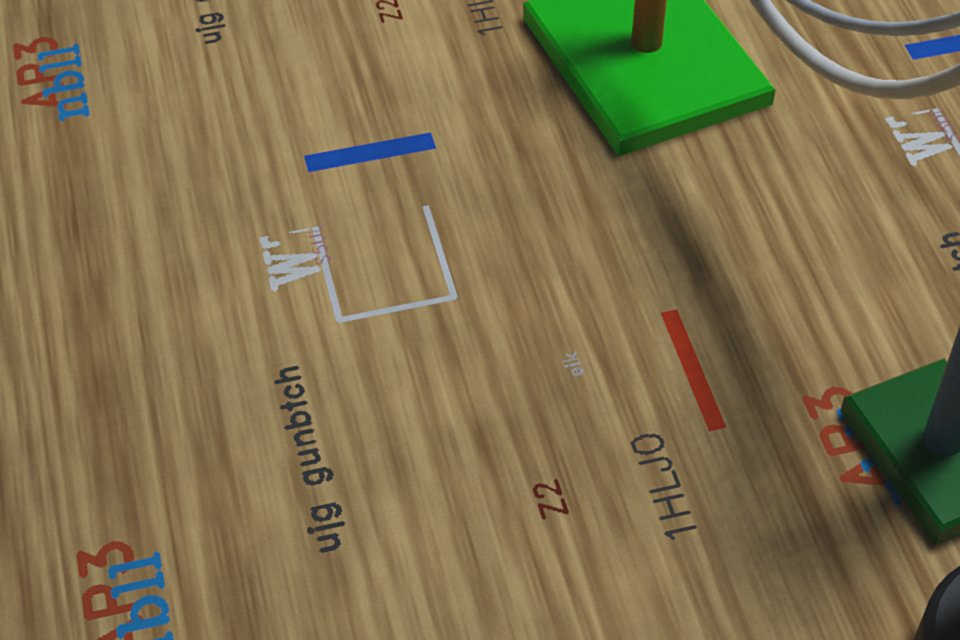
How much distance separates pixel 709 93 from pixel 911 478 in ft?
0.808

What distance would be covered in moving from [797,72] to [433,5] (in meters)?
0.203

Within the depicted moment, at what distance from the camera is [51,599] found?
728 mm

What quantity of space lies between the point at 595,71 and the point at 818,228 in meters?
0.145

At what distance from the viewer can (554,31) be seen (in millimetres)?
924

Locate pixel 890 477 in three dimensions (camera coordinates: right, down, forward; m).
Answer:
(0.180, 0.069, 0.759)

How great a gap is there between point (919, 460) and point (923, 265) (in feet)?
0.416

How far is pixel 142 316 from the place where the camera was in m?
0.823

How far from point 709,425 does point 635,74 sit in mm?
214

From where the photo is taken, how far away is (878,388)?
30.54 inches

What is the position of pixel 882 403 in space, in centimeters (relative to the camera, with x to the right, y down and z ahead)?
(17.9, 3.7, 77.1)

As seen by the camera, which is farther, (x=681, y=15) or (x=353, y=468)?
(x=681, y=15)

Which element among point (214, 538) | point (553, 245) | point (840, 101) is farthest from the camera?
point (840, 101)

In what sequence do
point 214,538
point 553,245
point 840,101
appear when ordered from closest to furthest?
point 214,538 < point 553,245 < point 840,101

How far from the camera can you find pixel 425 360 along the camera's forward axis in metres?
0.806

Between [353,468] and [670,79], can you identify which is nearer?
[353,468]

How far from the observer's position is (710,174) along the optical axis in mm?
879

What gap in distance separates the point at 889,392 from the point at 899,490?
4.6 cm

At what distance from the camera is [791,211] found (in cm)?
86.3

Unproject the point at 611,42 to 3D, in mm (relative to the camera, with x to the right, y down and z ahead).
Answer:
(70, -147, 918)

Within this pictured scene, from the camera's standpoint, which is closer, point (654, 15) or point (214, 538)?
point (214, 538)

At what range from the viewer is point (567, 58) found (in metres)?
0.911

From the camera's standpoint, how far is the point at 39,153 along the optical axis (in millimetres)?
891
